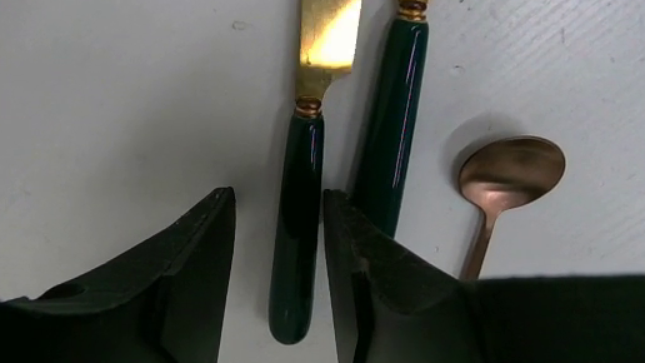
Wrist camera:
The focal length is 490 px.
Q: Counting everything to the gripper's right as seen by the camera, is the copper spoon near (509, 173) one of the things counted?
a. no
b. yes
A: b.
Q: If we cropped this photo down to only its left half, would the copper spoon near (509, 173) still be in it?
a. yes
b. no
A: b.
